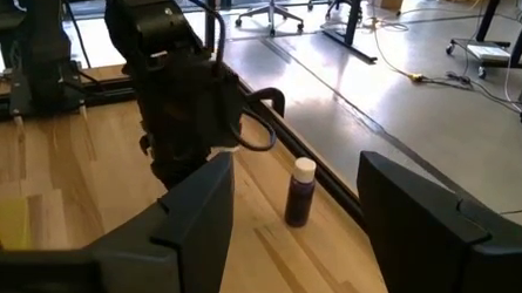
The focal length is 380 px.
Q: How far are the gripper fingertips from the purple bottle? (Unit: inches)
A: 15.1
